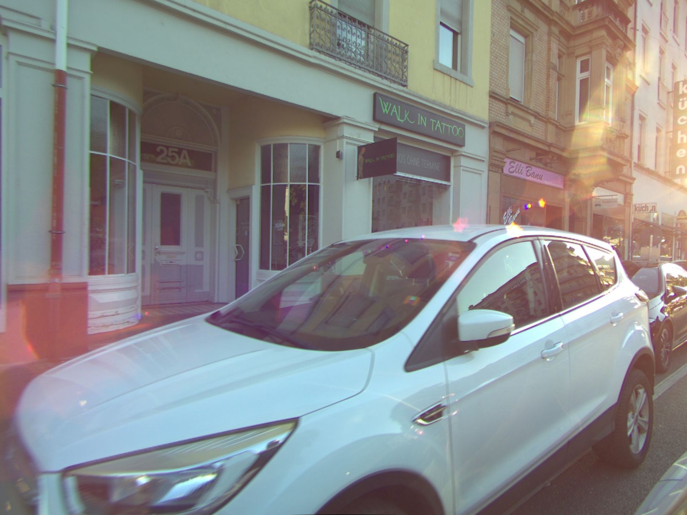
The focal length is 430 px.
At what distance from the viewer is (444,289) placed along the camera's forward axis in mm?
3158

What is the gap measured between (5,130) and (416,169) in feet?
23.3

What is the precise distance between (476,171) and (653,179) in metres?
15.2

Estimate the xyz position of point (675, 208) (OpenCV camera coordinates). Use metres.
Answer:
(18.16, -2.58, 23.20)

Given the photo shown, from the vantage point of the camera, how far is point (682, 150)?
21391 millimetres

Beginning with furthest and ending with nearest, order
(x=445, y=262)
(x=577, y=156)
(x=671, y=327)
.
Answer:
1. (x=577, y=156)
2. (x=671, y=327)
3. (x=445, y=262)

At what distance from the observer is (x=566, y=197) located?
13.7m

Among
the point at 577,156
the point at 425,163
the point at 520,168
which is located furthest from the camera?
the point at 577,156

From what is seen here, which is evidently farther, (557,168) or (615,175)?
(615,175)

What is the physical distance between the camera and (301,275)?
9.39ft

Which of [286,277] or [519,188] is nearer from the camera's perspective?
[286,277]

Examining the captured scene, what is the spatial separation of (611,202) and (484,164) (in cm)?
697

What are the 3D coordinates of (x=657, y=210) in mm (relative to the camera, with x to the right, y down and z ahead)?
(15350, -2223, 20784)

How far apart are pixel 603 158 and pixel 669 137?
12931mm

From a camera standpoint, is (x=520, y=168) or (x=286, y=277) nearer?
(x=286, y=277)

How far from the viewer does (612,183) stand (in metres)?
16.6

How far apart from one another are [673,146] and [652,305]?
82.0 ft

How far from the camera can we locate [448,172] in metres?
10.2

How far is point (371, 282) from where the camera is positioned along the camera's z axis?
354 centimetres

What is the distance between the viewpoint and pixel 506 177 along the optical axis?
11.3 meters

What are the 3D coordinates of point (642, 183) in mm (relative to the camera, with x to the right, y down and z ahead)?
(13542, -3222, 19196)

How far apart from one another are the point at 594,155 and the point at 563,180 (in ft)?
3.62

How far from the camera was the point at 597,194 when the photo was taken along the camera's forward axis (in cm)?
1514
